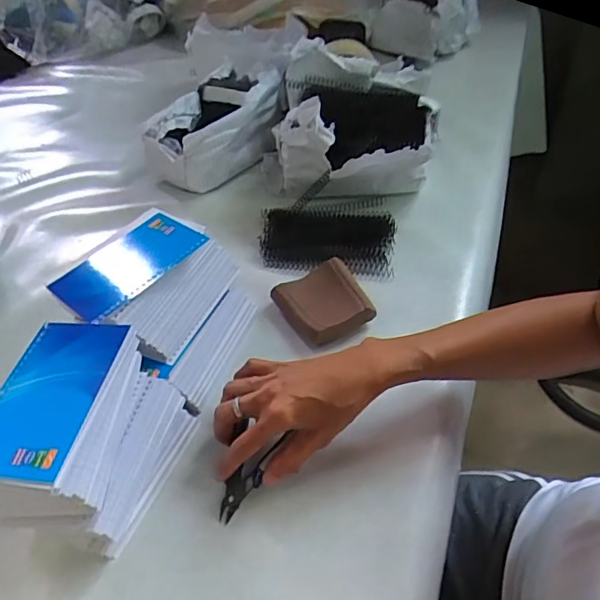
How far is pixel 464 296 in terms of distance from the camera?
56.7 cm

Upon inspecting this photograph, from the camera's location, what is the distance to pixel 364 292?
0.57 m

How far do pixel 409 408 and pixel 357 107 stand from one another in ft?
1.38

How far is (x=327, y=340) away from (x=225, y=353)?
4.11 inches

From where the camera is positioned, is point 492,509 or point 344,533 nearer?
point 344,533

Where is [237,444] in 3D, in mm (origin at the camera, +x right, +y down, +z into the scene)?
(-50, 115, 409)

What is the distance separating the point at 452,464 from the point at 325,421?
0.416 ft

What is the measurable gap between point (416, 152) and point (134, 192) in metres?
0.41

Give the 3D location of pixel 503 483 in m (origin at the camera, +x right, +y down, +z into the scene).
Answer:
(0.224, 0.202, 0.563)

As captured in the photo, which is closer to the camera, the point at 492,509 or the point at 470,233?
the point at 492,509

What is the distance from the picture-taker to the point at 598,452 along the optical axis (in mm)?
1372

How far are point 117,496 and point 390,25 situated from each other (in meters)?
0.90

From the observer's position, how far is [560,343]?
0.43 m

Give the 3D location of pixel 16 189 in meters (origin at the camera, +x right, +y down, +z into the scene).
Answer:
(-0.435, -0.169, 0.786)

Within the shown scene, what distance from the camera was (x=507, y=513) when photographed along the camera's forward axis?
0.53m

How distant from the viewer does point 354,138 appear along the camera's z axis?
67.4cm

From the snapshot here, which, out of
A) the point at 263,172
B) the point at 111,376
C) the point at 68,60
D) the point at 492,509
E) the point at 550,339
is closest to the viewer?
the point at 111,376

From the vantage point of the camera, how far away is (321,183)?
661 mm

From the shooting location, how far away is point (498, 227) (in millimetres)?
684

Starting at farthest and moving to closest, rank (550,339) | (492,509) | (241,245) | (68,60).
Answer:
1. (68,60)
2. (241,245)
3. (492,509)
4. (550,339)

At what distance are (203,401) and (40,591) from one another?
0.627ft

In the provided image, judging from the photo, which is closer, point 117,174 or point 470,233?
point 470,233

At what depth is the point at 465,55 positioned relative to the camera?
38.60 inches
